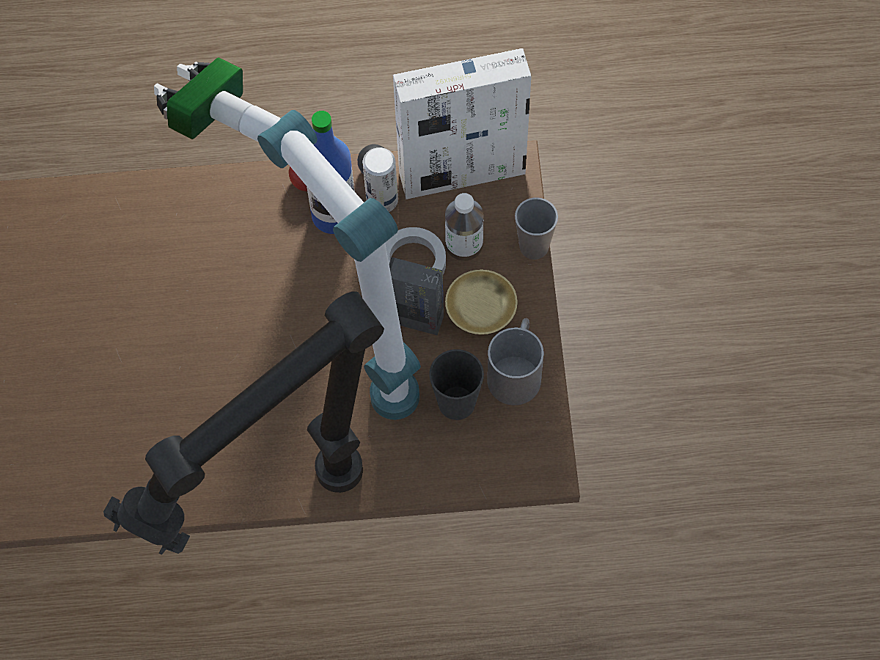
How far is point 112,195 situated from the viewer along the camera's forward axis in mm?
3074

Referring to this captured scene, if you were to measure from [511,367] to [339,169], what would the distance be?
42.0 cm

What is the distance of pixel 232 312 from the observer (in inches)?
117.26

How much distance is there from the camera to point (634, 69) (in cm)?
399.9

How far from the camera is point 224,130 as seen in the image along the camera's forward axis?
3946 millimetres

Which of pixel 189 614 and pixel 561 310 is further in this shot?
pixel 561 310

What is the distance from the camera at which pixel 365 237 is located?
2417 millimetres

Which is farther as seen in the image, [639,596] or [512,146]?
[639,596]

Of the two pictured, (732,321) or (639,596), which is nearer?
(639,596)

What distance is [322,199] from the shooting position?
2512 millimetres

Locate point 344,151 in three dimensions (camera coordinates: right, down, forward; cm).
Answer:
(-15.1, -28.1, 286.6)

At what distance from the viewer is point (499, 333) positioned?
2.837m

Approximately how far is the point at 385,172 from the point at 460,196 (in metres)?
0.133

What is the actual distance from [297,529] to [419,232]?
0.814 m

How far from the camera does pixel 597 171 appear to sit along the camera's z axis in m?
3.891

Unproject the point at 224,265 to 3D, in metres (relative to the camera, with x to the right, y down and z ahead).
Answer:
(-0.356, -0.106, 3.015)

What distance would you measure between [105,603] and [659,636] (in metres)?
1.061
